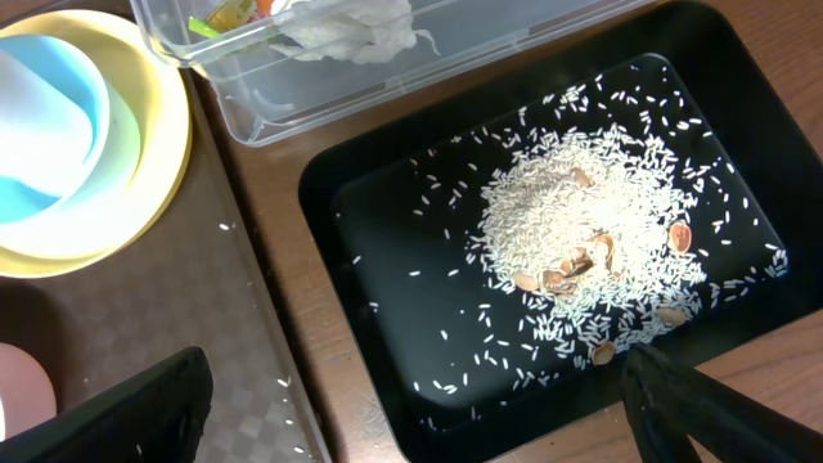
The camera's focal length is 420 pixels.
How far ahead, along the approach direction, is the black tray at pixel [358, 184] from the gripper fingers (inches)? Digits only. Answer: 7.5
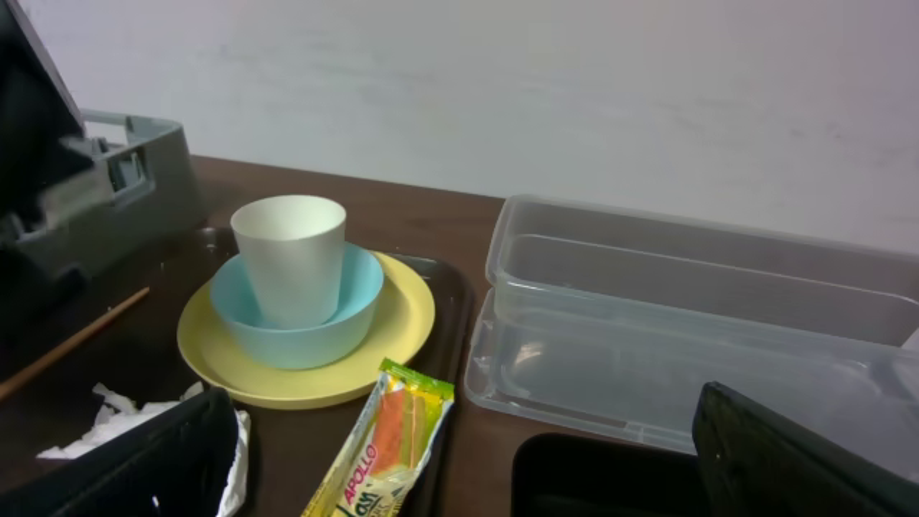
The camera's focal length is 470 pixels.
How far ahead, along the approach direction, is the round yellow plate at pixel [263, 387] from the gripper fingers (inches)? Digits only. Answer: 6.6
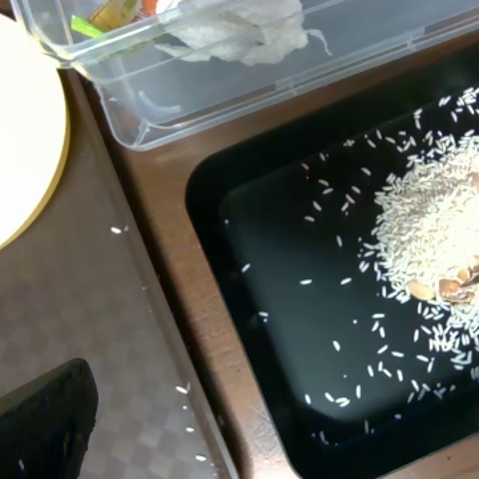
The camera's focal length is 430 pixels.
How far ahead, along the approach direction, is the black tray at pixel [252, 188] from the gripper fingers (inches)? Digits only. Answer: 7.5
